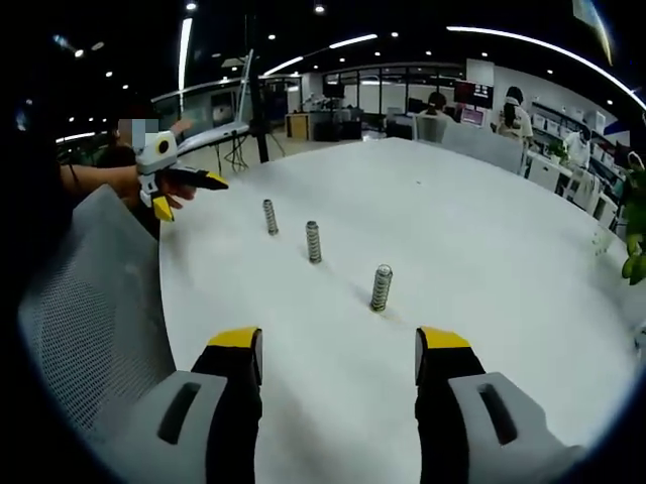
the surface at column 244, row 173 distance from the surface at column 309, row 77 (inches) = 247
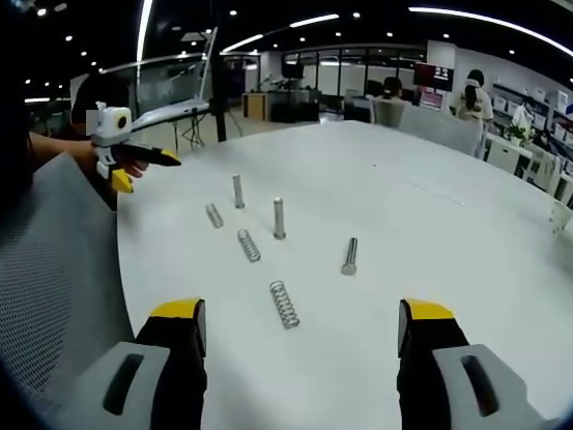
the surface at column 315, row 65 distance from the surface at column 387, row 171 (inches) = 223
